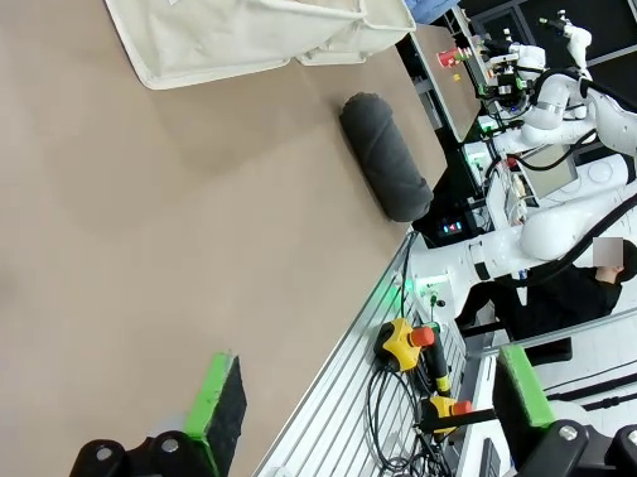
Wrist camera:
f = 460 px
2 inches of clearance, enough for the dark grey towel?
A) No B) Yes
A
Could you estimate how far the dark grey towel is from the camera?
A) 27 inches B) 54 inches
A
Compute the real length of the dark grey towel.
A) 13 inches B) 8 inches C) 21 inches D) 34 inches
B
